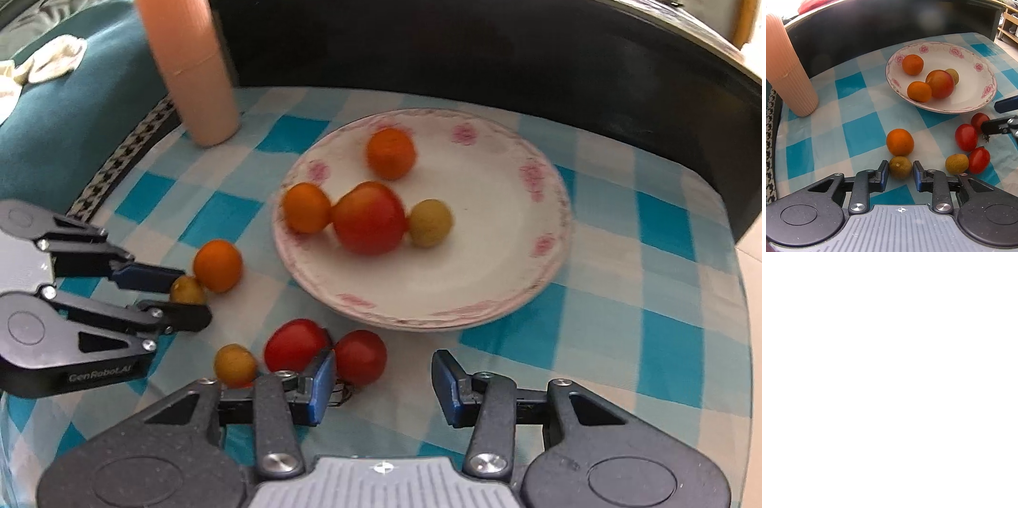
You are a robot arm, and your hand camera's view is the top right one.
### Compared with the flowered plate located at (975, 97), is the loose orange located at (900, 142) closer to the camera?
Yes

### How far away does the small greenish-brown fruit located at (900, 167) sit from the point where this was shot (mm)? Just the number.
143

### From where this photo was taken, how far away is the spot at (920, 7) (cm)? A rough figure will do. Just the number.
23

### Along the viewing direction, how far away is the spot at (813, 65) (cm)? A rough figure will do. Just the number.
27

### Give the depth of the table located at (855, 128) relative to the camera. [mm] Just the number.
208

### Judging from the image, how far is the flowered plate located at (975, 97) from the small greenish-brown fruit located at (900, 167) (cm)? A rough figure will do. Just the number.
16

